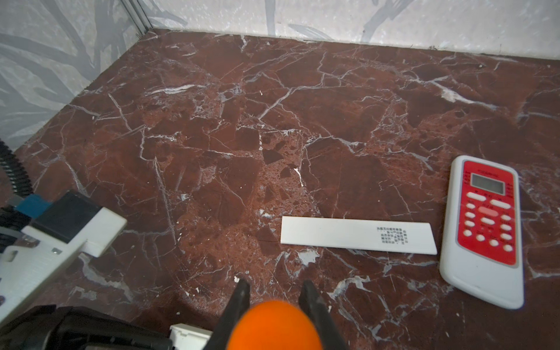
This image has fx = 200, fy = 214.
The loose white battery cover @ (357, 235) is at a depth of 20.6cm.
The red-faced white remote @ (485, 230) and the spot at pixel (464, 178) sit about 5.2cm from each other.
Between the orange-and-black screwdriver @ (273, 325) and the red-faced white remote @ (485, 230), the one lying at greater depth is the red-faced white remote.
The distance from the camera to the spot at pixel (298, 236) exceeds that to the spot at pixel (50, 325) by 9.3cm.
